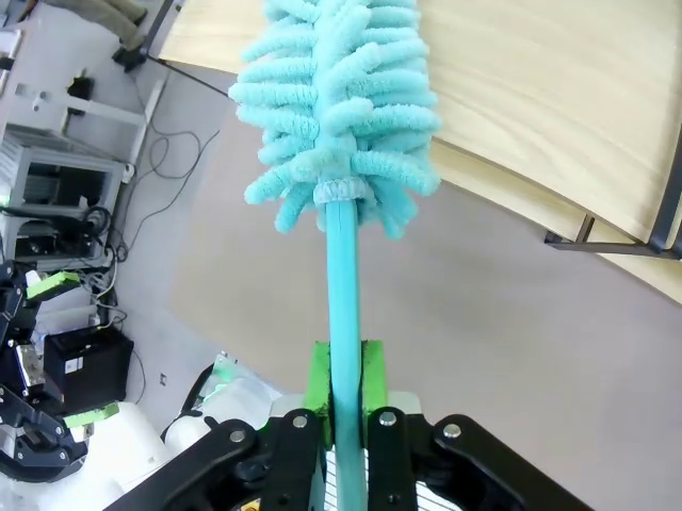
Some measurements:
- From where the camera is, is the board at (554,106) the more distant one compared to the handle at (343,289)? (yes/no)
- yes
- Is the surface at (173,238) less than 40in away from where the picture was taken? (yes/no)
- no
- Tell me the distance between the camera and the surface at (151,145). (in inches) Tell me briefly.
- Estimated at 73.6in.
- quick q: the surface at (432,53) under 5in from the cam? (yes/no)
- no
